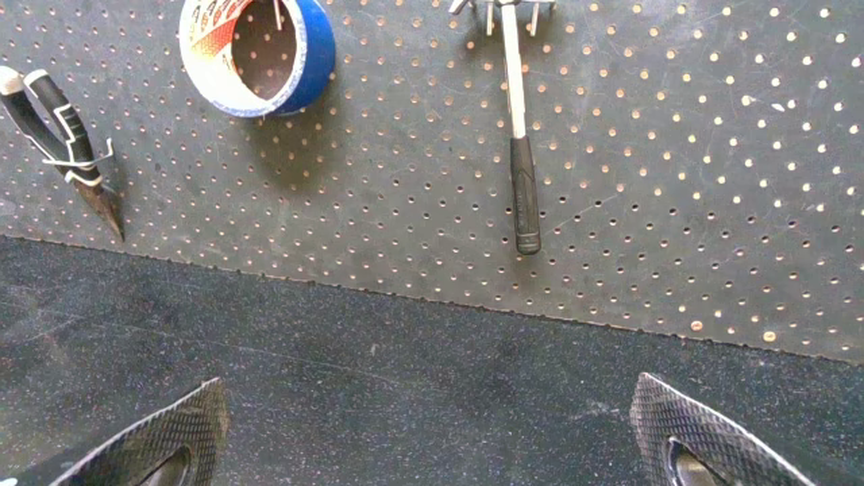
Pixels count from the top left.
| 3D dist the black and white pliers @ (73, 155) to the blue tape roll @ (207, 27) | 176 mm |
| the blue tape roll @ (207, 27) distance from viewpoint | 308 mm |
